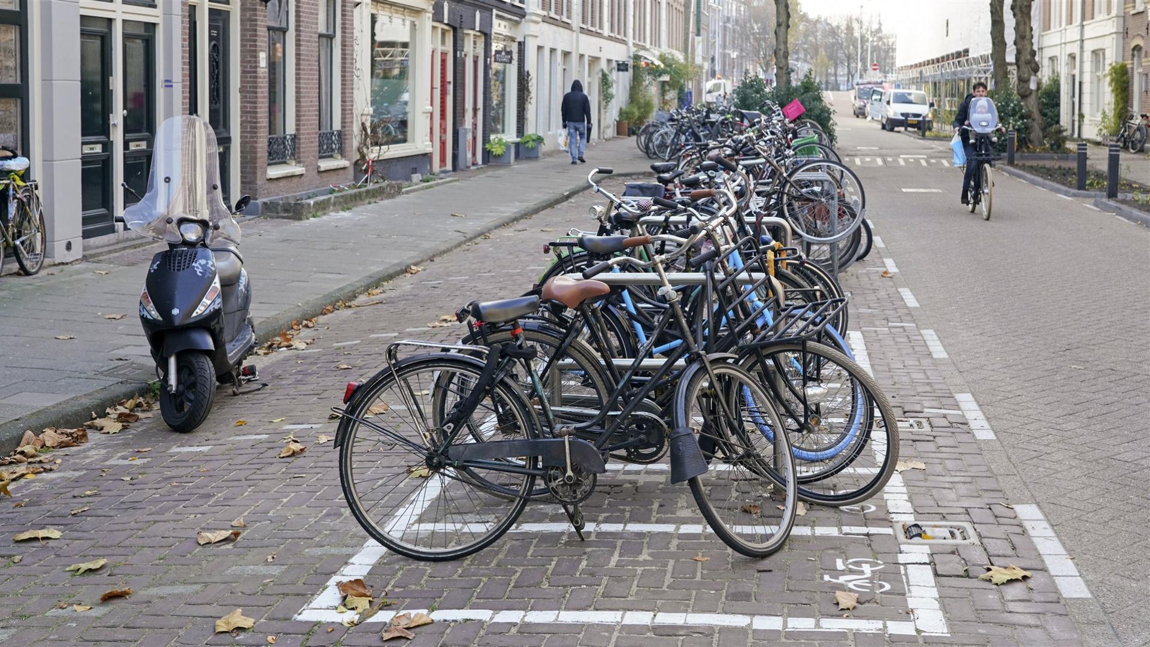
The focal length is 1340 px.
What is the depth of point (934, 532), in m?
5.324
